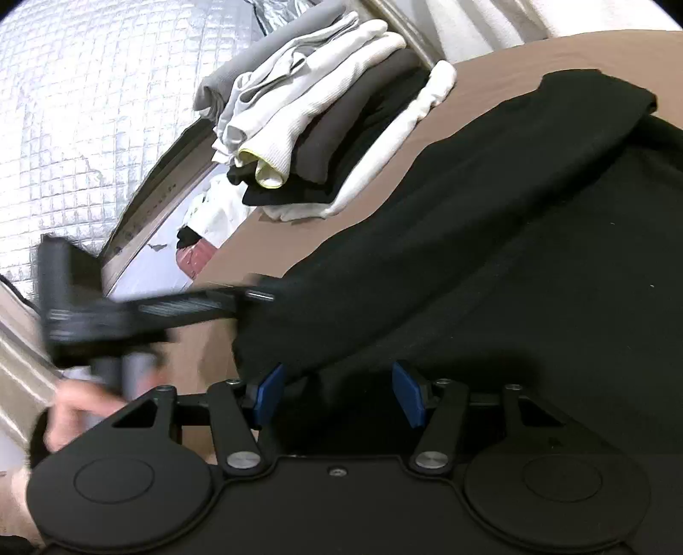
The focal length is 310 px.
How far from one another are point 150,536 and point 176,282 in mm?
1057

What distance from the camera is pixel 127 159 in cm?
74.8

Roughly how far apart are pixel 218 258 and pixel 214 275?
2.91 inches

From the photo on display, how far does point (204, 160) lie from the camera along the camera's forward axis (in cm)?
94.6

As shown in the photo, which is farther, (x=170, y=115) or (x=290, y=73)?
(x=170, y=115)

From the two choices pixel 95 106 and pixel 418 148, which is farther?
pixel 95 106

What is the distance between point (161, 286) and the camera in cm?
94.4

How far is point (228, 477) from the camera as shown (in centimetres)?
5.1

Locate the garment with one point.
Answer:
[491,273]

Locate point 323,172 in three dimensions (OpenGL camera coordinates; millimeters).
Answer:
(-14, 157, -387)

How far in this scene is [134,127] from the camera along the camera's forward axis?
730mm

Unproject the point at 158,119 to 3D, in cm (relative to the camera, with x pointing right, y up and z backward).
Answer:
(-53.8, 53.5, -75.9)

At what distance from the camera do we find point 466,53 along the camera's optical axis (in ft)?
2.355

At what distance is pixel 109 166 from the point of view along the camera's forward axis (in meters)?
0.731

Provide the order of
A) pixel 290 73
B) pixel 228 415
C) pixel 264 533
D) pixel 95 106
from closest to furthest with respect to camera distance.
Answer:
1. pixel 264 533
2. pixel 228 415
3. pixel 290 73
4. pixel 95 106

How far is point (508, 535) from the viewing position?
0.109 ft

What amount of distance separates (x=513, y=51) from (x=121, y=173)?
1069 mm

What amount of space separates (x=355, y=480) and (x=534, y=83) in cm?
48.7
